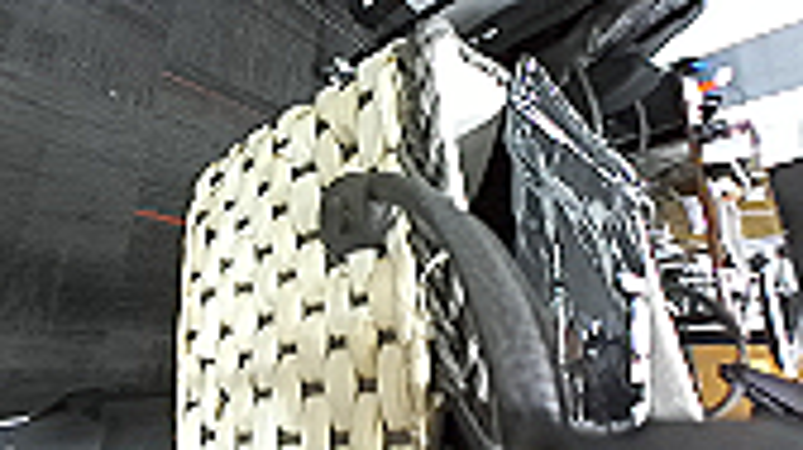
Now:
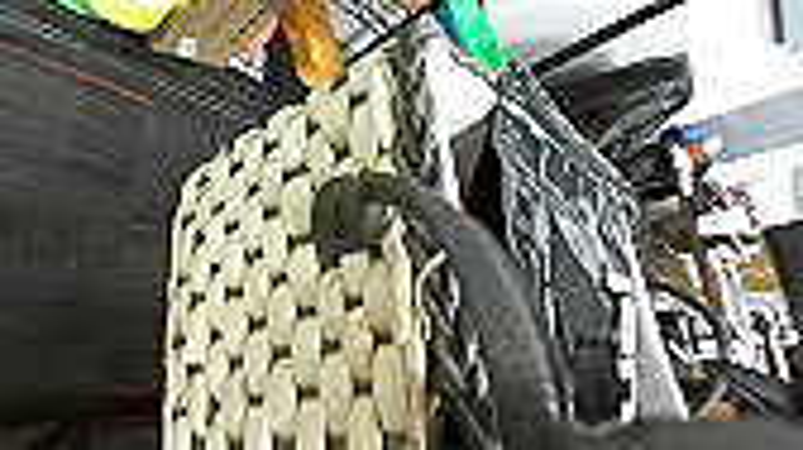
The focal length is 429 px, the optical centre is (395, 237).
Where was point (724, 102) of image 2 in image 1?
[738, 27]
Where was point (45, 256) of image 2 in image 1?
[89, 86]
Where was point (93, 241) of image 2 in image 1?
[131, 84]
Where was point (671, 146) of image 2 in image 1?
[681, 78]
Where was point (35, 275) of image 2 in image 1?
[81, 101]
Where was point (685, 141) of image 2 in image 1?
[695, 74]
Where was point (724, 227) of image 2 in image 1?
[726, 155]
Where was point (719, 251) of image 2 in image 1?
[720, 184]
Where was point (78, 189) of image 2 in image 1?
[119, 34]
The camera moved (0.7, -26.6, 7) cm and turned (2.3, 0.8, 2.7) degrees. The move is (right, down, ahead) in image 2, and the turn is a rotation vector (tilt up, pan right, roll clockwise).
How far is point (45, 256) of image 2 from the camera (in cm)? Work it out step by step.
Match in image 1: (89, 86)
Lens distortion: small
Without the rotation = (89, 86) rotated by (-2.3, -0.8, -2.7) degrees = (77, 118)
Parallax in y = 118 - 256 = -138 px
Pixels from centre = 118 - 237 = -119 px
Depth = (focal length × move down - pixels from centre × move ahead) / parallax = (429 × (-26.6) - (-119) × 7) / (-138) = (-11411.4 - (-833)) / (-138) = -10578.4 / (-138) = 76.7 cm
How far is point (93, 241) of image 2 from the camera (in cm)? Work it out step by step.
Match in image 1: (131, 84)
Lens distortion: small
Without the rotation = (131, 84) rotated by (-2.3, -0.8, -2.7) degrees = (120, 115)
Parallax in y = 115 - 241 = -126 px
Pixels from centre = 115 - 237 = -122 px
Depth = (focal length × move down - pixels from centre × move ahead) / parallax = (429 × (-26.6) - (-122) × 7) / (-126) = (-11411.4 - (-854)) / (-126) = -10557.4 / (-126) = 83.8 cm
